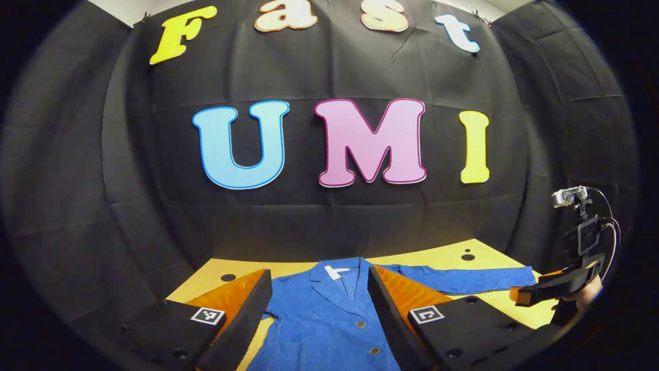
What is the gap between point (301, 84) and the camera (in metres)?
0.588

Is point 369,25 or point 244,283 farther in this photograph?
point 369,25

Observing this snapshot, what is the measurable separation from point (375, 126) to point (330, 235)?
0.420m

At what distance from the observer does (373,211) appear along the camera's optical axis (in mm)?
675

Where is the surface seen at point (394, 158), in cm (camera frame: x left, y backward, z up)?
(-19.8, -63.1, 9.2)

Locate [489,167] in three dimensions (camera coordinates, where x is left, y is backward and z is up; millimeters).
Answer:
(-595, -634, 67)

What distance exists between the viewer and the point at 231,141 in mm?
618

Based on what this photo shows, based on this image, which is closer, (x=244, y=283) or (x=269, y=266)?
(x=244, y=283)

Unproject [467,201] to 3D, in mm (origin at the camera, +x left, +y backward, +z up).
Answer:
(-495, -656, -69)

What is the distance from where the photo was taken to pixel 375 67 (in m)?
0.578

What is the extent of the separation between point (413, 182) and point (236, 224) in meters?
0.609

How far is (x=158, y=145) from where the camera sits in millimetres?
616

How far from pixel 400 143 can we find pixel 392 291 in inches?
23.11

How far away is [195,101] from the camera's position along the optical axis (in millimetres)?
588

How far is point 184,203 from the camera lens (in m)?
0.663

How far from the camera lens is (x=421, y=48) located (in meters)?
0.555

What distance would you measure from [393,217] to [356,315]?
1.242 ft

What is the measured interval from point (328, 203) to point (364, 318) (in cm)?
39.8

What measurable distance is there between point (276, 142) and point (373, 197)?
0.354 metres

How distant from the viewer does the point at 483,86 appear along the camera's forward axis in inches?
22.60
